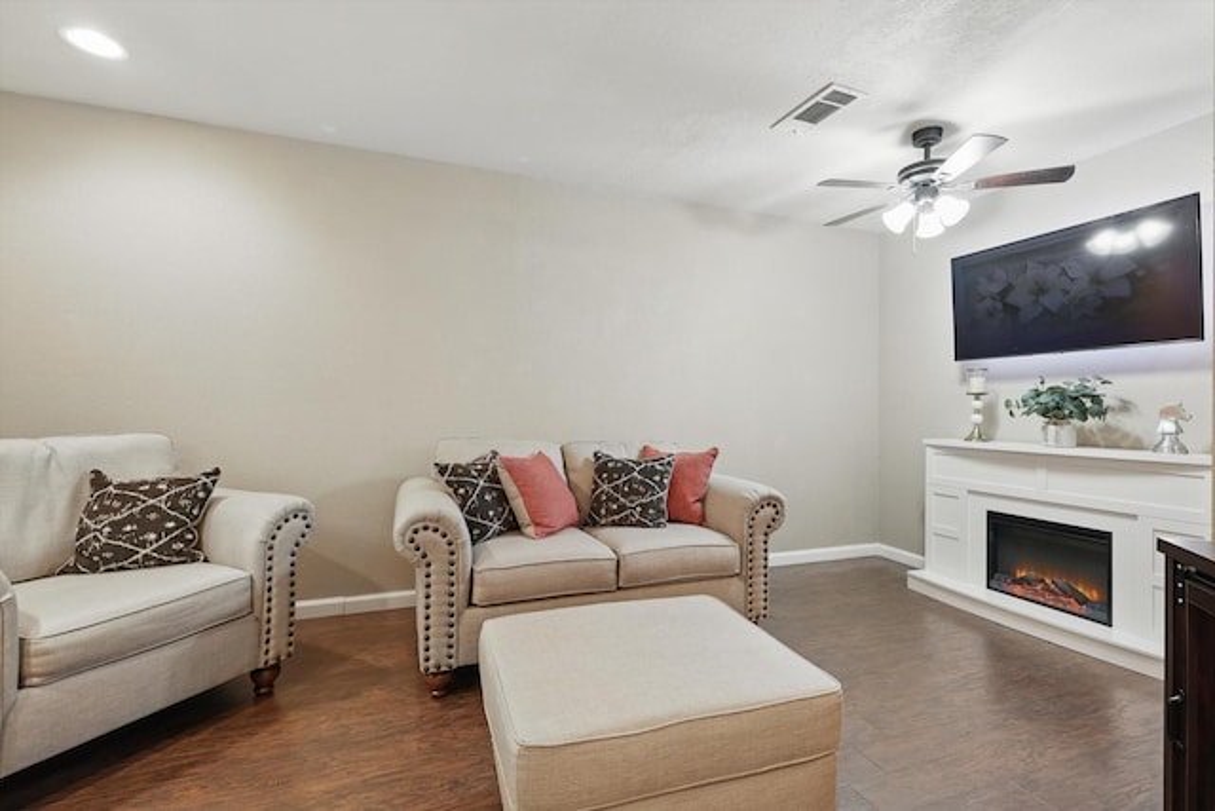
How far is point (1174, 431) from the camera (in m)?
2.54
